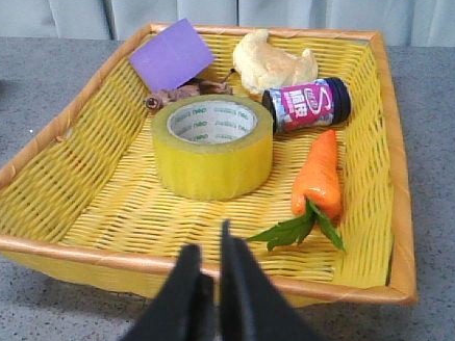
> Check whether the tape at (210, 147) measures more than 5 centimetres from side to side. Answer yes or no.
yes
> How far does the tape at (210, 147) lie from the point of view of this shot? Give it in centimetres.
42.8
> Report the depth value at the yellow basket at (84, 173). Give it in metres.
0.462
